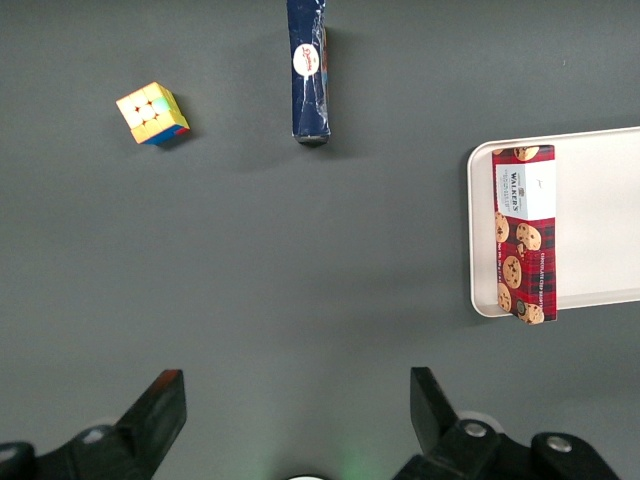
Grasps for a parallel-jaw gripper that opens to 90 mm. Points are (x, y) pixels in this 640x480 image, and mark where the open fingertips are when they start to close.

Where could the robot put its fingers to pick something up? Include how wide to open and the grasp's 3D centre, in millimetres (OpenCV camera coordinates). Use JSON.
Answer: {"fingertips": [[125, 128], [187, 105]], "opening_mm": 90, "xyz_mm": [-222, -171, 514]}

